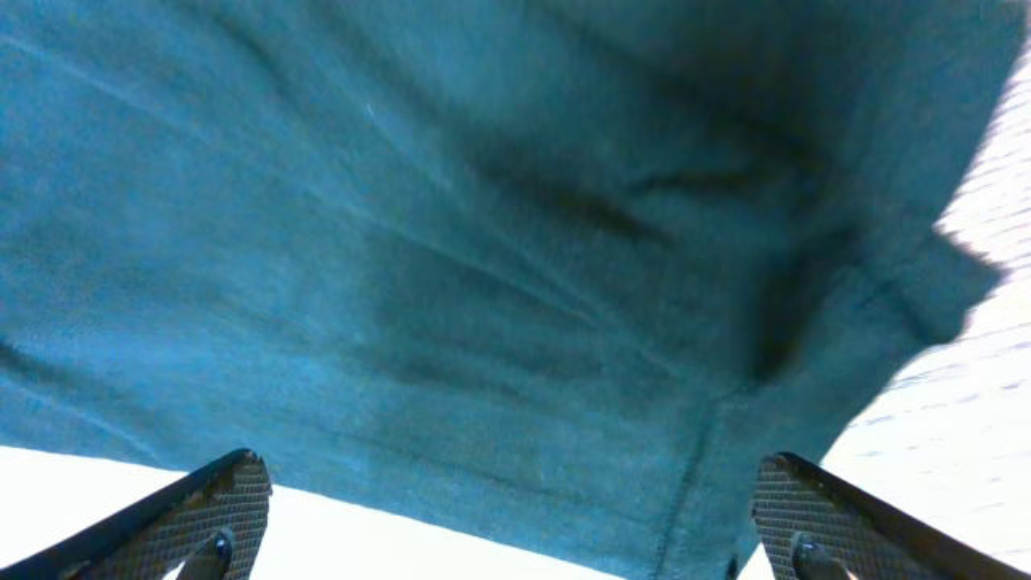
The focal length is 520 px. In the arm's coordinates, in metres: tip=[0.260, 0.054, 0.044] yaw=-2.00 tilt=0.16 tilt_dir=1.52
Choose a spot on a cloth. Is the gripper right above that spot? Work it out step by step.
Cloth: at (500, 255)
Spot straight below the gripper: (542, 323)
Gap right in the picture ≈ -0.011 m
Gap up in the picture ≈ 0.019 m
Picture right, in the arm's axes = (cos(yaw), sin(yaw)) = (cos(-2.00), sin(-2.00)) = (-0.416, -0.909)
Picture up, in the arm's axes = (-sin(yaw), cos(yaw)) = (0.909, -0.416)
Move = gap right × picture right + gap up × picture up = -0.011 × (-0.416, -0.909) + 0.019 × (0.909, -0.416) = (0.022, 0.002) m
New position = tip + move = (0.260, 0.054) + (0.022, 0.002) = (0.282, 0.056) m
Distance to move = √(0.022² + 0.002²) = 0.022 m
Lined up (within 0.02 m)? 0.022 ≥ 0.02, so no
